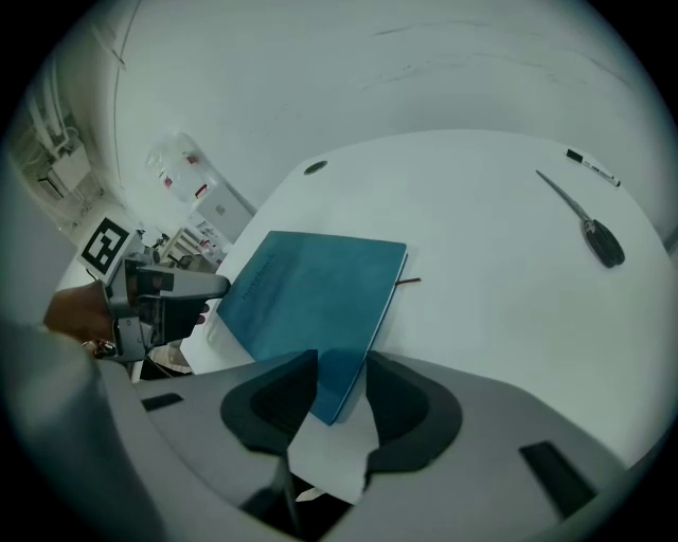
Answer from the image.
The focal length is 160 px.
(1) what depth is pixel (228, 249) at
In meters, please. Digits only.
Solution: 1.090
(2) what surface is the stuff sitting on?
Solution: a white tabletop
(3) Give me the direct distance from the notebook located at (313, 285) to pixel (239, 215). In meters, please. Digits only.
Solution: 1.207
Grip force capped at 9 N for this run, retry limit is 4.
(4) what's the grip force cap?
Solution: 9 N
(5) please estimate depth for the notebook located at (313, 285)
In meters, please. Digits only.
Solution: 0.149
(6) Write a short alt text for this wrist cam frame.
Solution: Fisheye view of a gripper over a white table with a teal book, a dark-handled pointed tool and a marker.
(7) How far does pixel (275, 289) lie from the point of view of this shot? In meters, please. Digits only.
Solution: 0.164
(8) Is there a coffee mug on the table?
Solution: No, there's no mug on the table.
